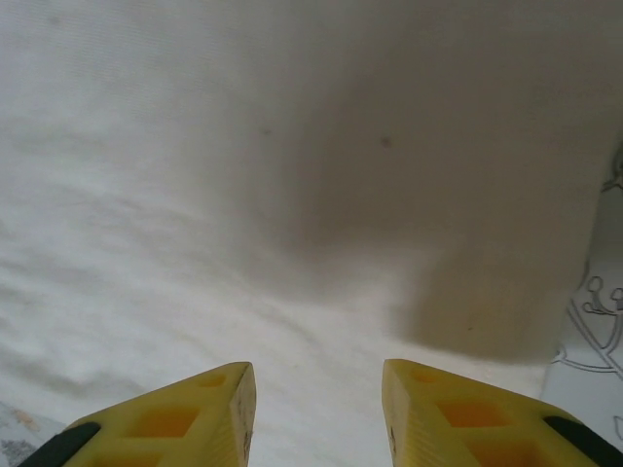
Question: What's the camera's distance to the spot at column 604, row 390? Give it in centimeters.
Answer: It's roughly 9.4 cm from the lens.

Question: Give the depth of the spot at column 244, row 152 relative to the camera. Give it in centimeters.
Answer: Roughly 9.2 cm from the viewpoint.

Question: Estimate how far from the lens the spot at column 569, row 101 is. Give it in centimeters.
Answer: Close to 6.8 cm.

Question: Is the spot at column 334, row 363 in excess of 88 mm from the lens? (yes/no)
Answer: Yes.

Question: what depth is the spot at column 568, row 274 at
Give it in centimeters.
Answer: 8.3 cm or so.

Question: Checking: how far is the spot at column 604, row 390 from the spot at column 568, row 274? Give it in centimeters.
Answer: They're about 3.6 cm apart.

